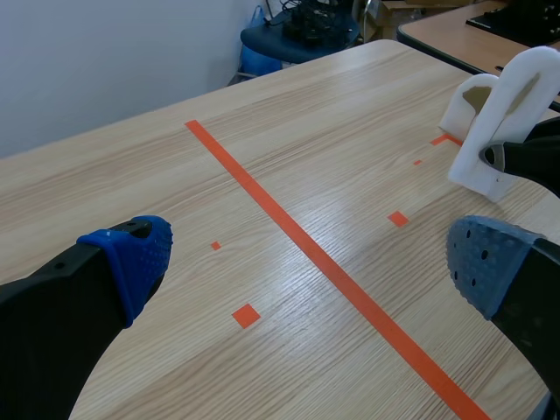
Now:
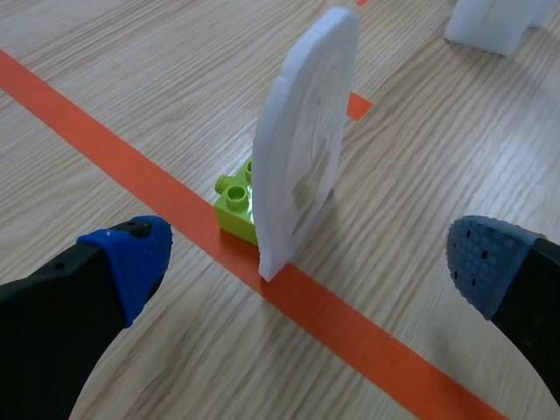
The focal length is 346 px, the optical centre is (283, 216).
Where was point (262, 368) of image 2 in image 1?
[337, 318]
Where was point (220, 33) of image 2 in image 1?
[338, 168]
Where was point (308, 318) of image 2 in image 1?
[359, 304]
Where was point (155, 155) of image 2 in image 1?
[302, 223]
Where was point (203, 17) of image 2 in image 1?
[331, 158]
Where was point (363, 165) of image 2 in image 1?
[397, 249]
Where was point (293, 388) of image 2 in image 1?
[349, 328]
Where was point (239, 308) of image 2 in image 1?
[331, 294]
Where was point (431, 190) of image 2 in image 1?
[427, 267]
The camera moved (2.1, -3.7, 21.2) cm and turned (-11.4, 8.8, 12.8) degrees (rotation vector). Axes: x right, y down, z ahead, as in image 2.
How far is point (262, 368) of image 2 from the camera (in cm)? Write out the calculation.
Same point in image 1: (337, 318)
Lens distortion: small
With the camera's turn undone = (337, 318) rotated by (11.4, -8.8, -12.8) degrees = (295, 238)
Disparity in y = 238 - 368 = -130 px
Pixels from centre = 238 - 216 = 22 px
Depth = (focal length × move down - pixels from centre × move ahead) / disparity = (346 × (-3.7) - 22 × 21.2) / (-130) = (-1280.2 - 466.4) / (-130) = -1746.6 / (-130) = 13.4 cm
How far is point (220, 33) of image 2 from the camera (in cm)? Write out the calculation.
Same point in image 1: (338, 168)
Lens distortion: small
With the camera's turn undone = (338, 168) rotated by (11.4, -8.8, -12.8) degrees = (266, 91)
Disparity in y = 91 - 33 = 58 px
Pixels from centre = 91 - 216 = -125 px
Depth = (focal length × move down - pixels from centre × move ahead) / disparity = (346 × (-3.7) - (-125) × 21.2) / 58 = (-1280.2 - (-2650)) / 58 = 1369.8 / 58 = 23.6 cm
